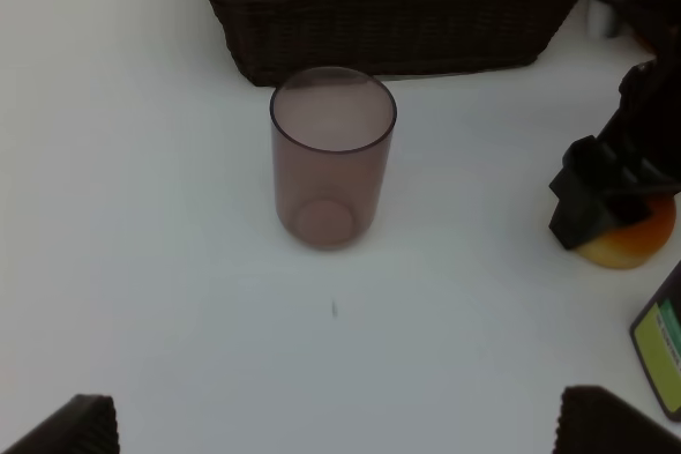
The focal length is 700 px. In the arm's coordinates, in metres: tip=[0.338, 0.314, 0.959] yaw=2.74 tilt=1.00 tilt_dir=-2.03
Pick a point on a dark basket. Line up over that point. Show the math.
Dark basket: at (391, 19)
Going straight down, the gripper lands: below the picture
Gap right in the picture ≈ 0.066 m
Gap up in the picture ≈ 0.349 m
Picture right, in the arm's axes = (cos(yaw), sin(yaw)) = (cos(2.74), sin(2.74)) = (-0.920, 0.391)
Picture up, in the arm's axes = (-sin(yaw), cos(yaw)) = (-0.391, -0.920)
Move = gap right × picture right + gap up × picture up = 0.066 × (-0.920, 0.391) + 0.349 × (-0.391, -0.920) = (-0.197, -0.295) m
New position = tip + move = (0.338, 0.314) + (-0.197, -0.295) = (0.141, 0.019) m
Length of the move = √((-0.197)² + (-0.295)²) = 0.355 m
Lined up already (within 0.02 m)? 0.355 ≥ 0.02, so no
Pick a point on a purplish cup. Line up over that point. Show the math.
Purplish cup: at (332, 157)
Going straight down, the gripper lands: below the picture
Gap right in the picture ≈ 0.017 m
Gap up in the picture ≈ 0.190 m
Picture right, in the arm's axes = (cos(yaw), sin(yaw)) = (cos(2.74), sin(2.74)) = (-0.920, 0.391)
Picture up, in the arm's axes = (-sin(yaw), cos(yaw)) = (-0.391, -0.920)
Move = gap right × picture right + gap up × picture up = 0.017 × (-0.920, 0.391) + 0.190 × (-0.391, -0.920) = (-0.090, -0.168) m
New position = tip + move = (0.338, 0.314) + (-0.090, -0.168) = (0.248, 0.146) m
Length of the move = √((-0.090)² + (-0.168)²) = 0.191 m
Lined up already (within 0.02 m)? 0.191 ≥ 0.02, so no
